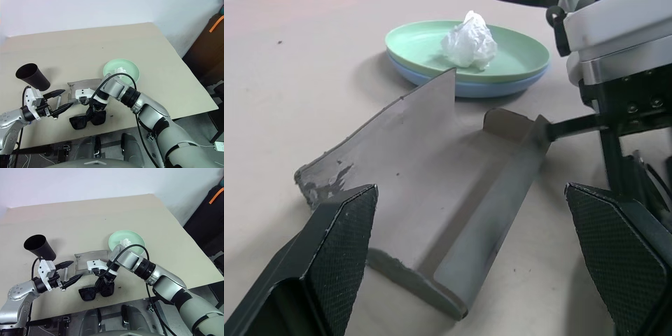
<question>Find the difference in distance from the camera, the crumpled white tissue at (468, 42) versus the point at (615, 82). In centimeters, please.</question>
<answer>16.3 cm.</answer>
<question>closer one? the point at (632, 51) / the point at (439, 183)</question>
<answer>The point at (632, 51).</answer>
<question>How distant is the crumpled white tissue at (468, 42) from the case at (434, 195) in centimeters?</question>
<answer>19.0 cm.</answer>
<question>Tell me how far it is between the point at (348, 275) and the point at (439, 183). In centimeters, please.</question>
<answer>12.6 cm.</answer>
